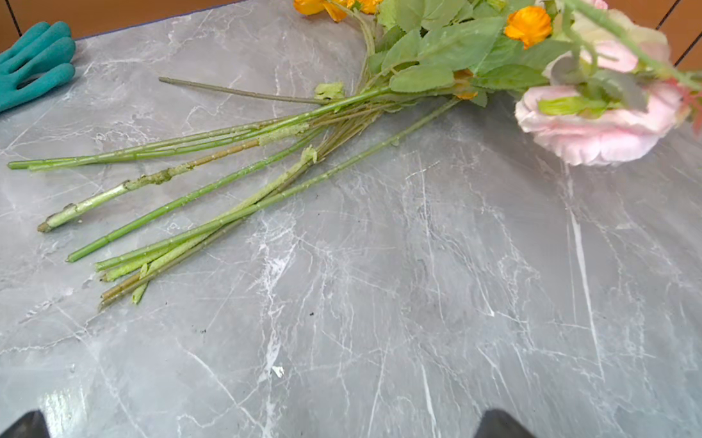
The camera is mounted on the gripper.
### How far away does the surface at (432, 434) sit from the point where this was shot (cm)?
27.5 cm.

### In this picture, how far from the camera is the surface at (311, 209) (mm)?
351 mm.

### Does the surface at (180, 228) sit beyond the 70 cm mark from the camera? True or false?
False.

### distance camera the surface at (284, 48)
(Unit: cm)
47.4 cm.

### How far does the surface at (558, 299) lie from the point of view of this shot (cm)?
35.1 cm.

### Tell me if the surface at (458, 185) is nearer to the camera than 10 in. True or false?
False.

